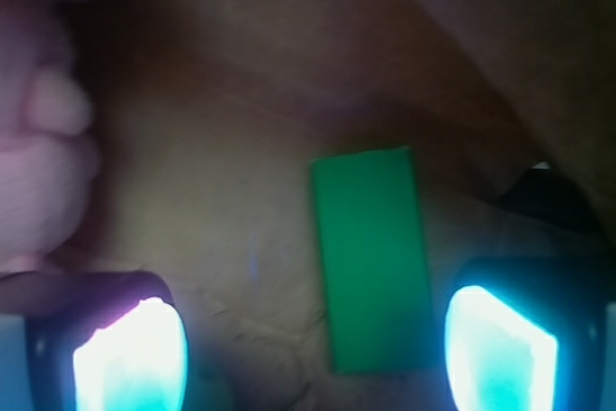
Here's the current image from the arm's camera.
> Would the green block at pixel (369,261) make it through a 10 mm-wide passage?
Nope
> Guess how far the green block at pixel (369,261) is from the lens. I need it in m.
The green block at pixel (369,261) lies at roughly 0.102 m from the camera.
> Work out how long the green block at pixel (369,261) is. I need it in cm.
Judging from the image, the green block at pixel (369,261) is about 6.0 cm long.
